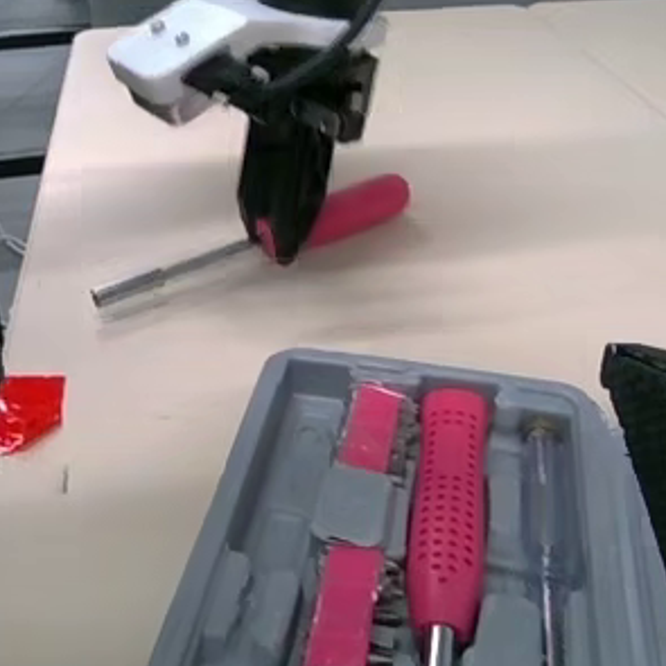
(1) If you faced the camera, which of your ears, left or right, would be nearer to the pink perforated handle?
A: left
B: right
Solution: A
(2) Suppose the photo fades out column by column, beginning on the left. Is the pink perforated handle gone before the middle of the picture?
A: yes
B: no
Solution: B
